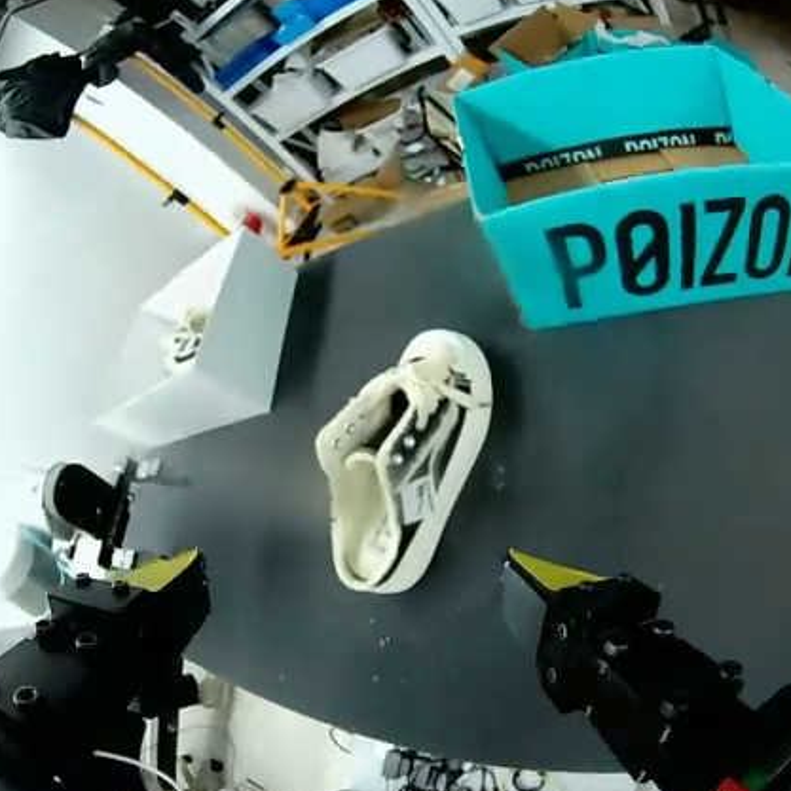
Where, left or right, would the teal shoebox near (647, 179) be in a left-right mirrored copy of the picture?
left
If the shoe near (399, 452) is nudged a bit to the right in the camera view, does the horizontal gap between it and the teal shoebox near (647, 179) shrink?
yes
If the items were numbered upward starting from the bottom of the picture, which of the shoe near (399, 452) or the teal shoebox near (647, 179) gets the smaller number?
the shoe
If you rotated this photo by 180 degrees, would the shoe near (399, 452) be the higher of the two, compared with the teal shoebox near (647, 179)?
yes
